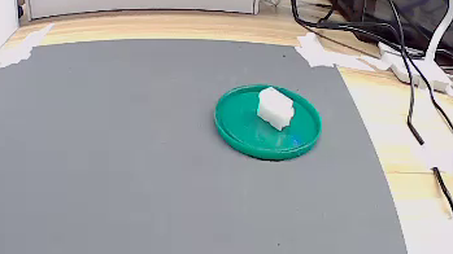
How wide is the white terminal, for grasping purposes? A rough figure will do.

Approximately 30 mm.

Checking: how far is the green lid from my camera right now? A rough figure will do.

Approximately 280 mm.

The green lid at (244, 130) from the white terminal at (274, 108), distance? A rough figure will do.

Approximately 29 mm.

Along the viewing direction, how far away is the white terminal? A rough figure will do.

Approximately 275 mm.

